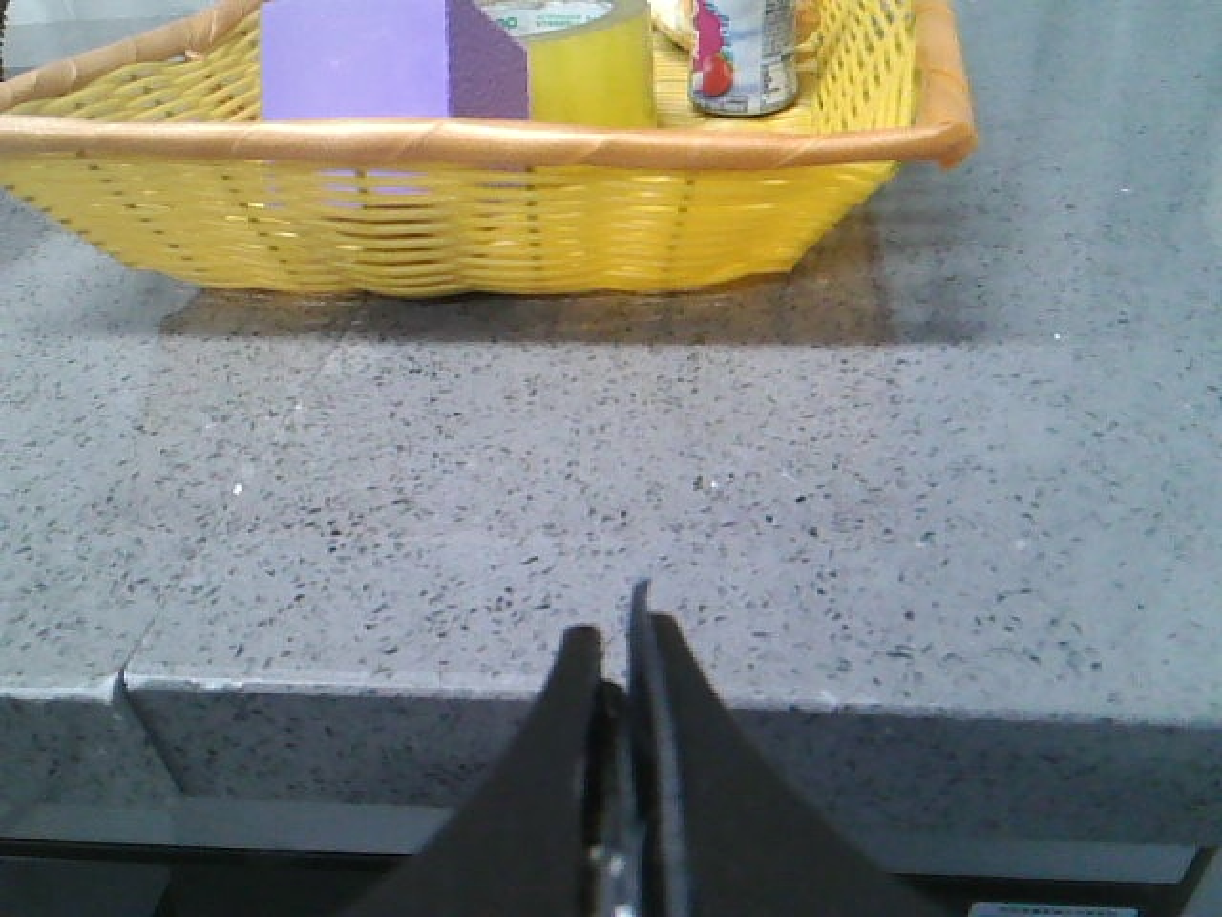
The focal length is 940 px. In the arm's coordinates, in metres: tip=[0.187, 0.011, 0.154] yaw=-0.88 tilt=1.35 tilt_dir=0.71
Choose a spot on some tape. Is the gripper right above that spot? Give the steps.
Tape: pixel (589, 58)
Where the gripper would land: (654, 906)
Gap right in the picture ~ -0.007 m
Gap up in the picture ~ 0.283 m
Picture right, in the arm's axes = (cos(yaw), sin(yaw)) = (cos(-0.88), sin(-0.88)) = (0.637, -0.771)
Picture up, in the arm's axes = (-sin(yaw), cos(yaw)) = (0.771, 0.637)
Move = gap right * picture right + gap up * picture up = -0.007 * (0.637, -0.771) + 0.283 * (0.771, 0.637) = (0.214, 0.186) m
New position = tip + move = (0.187, 0.011) + (0.214, 0.186) = (0.401, 0.197) m
Length of the move = sqrt(0.214**2 + 0.186**2) = 0.284 m
Lined up (within 0.02 m)? 0.284 >= 0.02, so no
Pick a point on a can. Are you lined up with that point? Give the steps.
Can: pixel (745, 54)
Where the gripper would land: (654, 906)
Gap right in the picture ~ 0.056 m
Gap up in the picture ~ 0.336 m
Picture right, in the arm's axes = (cos(yaw), sin(yaw)) = (cos(-0.88), sin(-0.88)) = (0.637, -0.771)
Picture up, in the arm's axes = (-sin(yaw), cos(yaw)) = (0.771, 0.637)
Move = gap right * picture right + gap up * picture up = 0.056 * (0.637, -0.771) + 0.336 * (0.771, 0.637) = (0.295, 0.171) m
New position = tip + move = (0.187, 0.011) + (0.295, 0.171) = (0.482, 0.182) m
Length of the move = sqrt(0.295**2 + 0.171**2) = 0.341 m
Lined up (within 0.02 m)? 0.341 >= 0.02, so no
